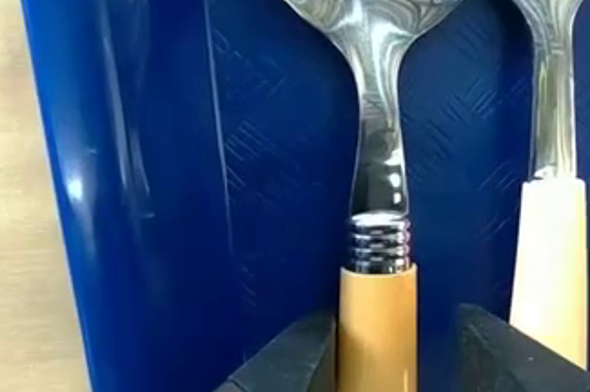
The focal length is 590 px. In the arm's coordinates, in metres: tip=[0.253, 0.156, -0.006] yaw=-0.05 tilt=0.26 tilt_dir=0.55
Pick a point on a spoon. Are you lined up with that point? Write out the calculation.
Spoon: at (380, 211)
Going straight down, the gripper lands at: (401, 334)
Offset right in the image: about -0.006 m
Offset up in the image: about 0.026 m
Image right, in the arm's axes = (cos(yaw), sin(yaw)) = (cos(-0.05), sin(-0.05)) = (0.999, -0.050)
Image up, in the arm's axes = (-sin(yaw), cos(yaw)) = (0.050, 0.999)
Move = offset right * image right + offset up * image up = -0.006 * (0.999, -0.050) + 0.026 * (0.050, 0.999) = (-0.005, 0.026) m
New position = tip + move = (0.253, 0.156) + (-0.005, 0.026) = (0.248, 0.182) m
Distance to move = sqrt((-0.005)^2 + 0.026^2) = 0.026 m
Lined up (within 0.02 m)? 0.026 >= 0.02, so no
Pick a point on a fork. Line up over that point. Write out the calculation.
Fork: at (545, 173)
Going straight down, the gripper lands at: (401, 334)
Offset right in the image: about 0.021 m
Offset up in the image: about 0.031 m
Image right, in the arm's axes = (cos(yaw), sin(yaw)) = (cos(-0.05), sin(-0.05)) = (0.999, -0.050)
Image up, in the arm's axes = (-sin(yaw), cos(yaw)) = (0.050, 0.999)
Move = offset right * image right + offset up * image up = 0.021 * (0.999, -0.050) + 0.031 * (0.050, 0.999) = (0.023, 0.030) m
New position = tip + move = (0.253, 0.156) + (0.023, 0.030) = (0.276, 0.186) m
Distance to move = sqrt(0.023^2 + 0.030^2) = 0.038 m
Lined up before moving (within 0.02 m)? 0.038 >= 0.02, so no
